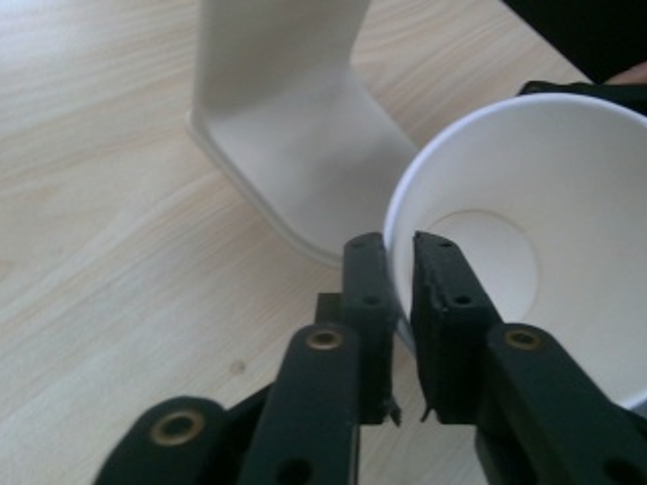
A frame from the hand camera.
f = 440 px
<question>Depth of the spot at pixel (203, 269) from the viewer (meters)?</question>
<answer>0.195 meters</answer>
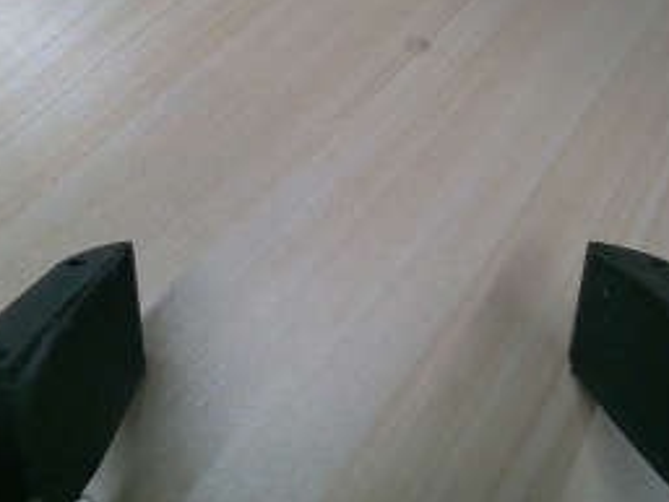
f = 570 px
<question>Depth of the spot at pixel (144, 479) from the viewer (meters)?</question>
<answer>0.095 meters</answer>
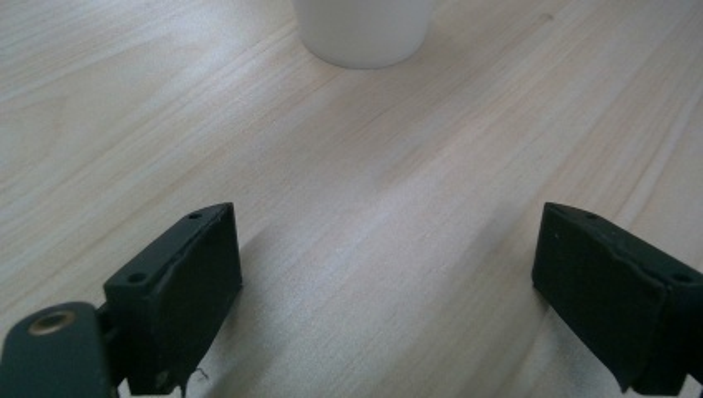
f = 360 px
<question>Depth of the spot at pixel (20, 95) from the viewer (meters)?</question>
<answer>0.143 meters</answer>
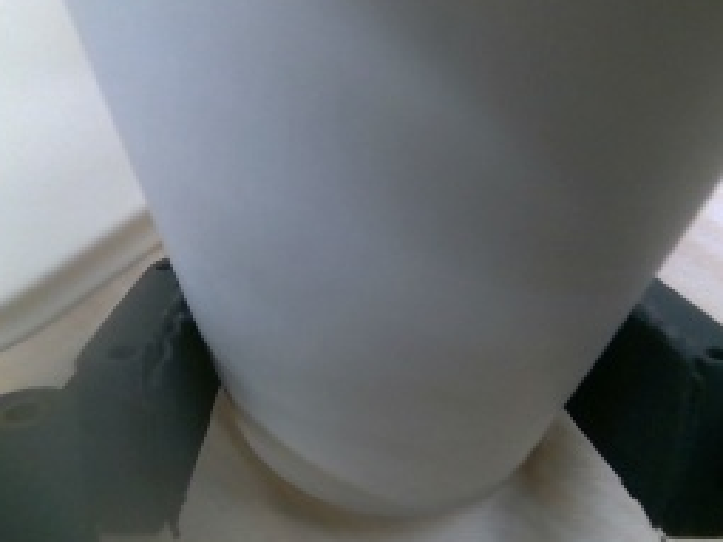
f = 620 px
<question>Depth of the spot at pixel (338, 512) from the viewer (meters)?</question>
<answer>0.101 meters</answer>
